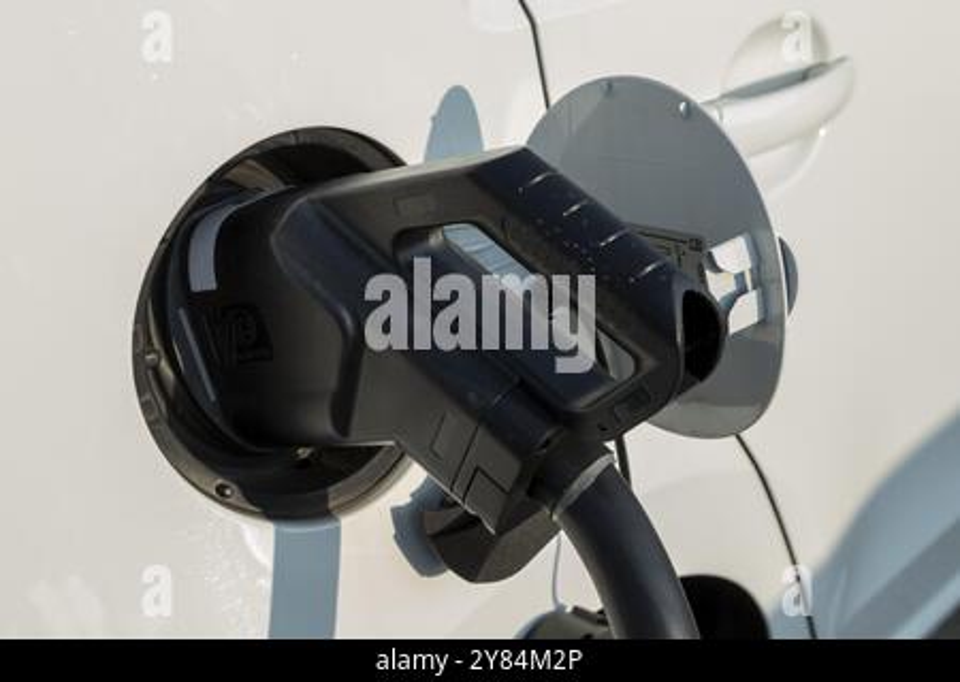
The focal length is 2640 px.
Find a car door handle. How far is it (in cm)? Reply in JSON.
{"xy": [784, 105], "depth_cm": 153.1}
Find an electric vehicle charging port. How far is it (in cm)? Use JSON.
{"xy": [184, 380], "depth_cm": 126.7}
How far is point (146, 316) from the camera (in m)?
1.252
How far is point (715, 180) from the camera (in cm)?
128.6
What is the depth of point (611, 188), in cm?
131.3
